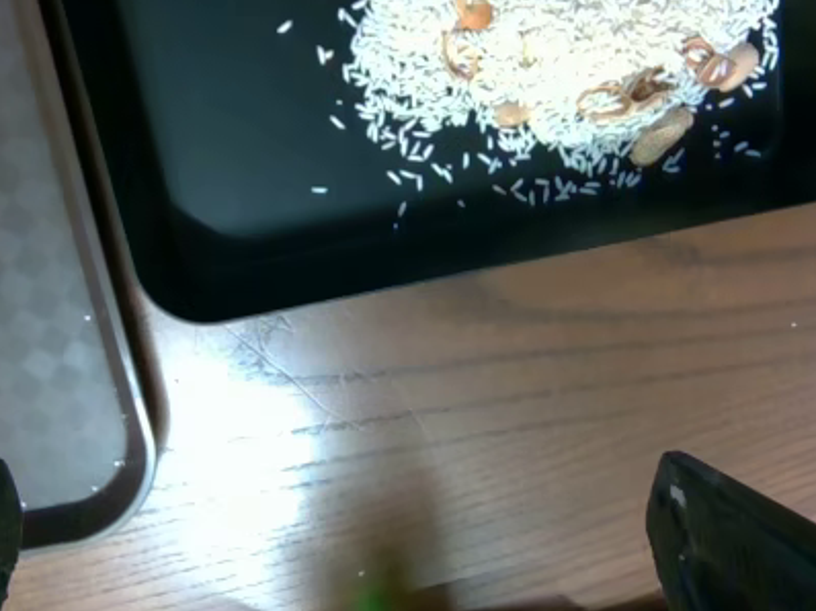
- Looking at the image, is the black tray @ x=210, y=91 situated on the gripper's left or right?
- left
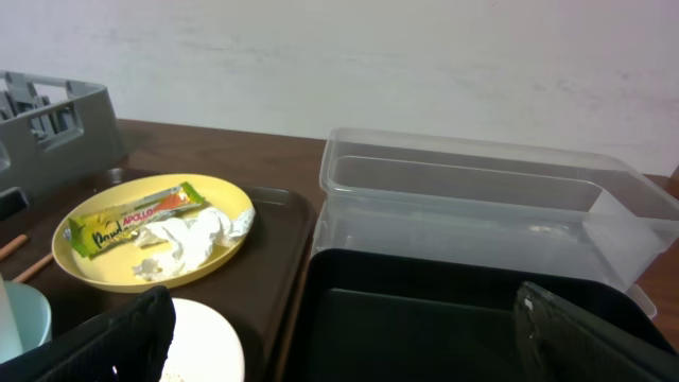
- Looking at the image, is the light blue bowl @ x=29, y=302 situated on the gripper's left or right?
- left
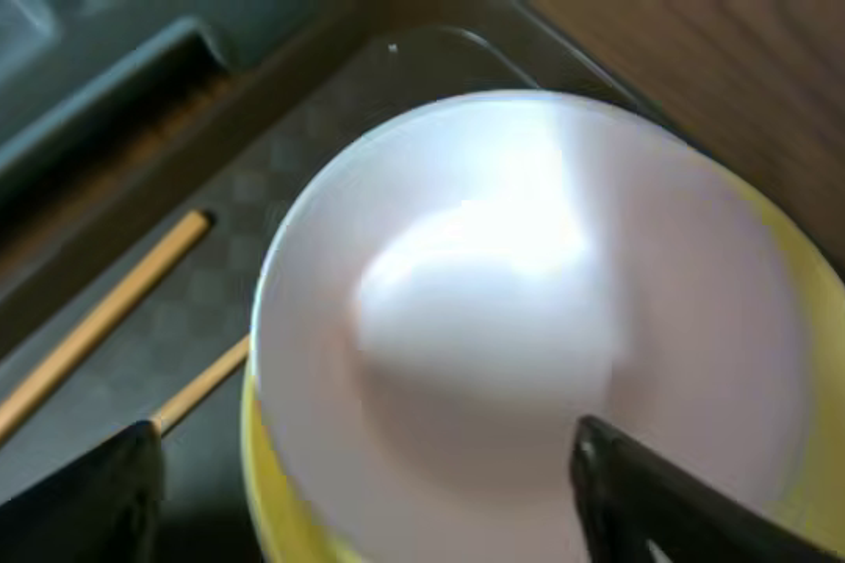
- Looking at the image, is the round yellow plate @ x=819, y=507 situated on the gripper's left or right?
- right
